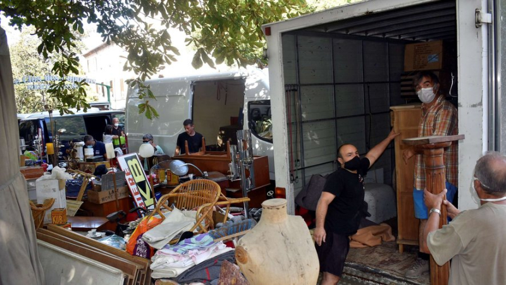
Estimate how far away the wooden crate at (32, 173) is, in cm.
631.6
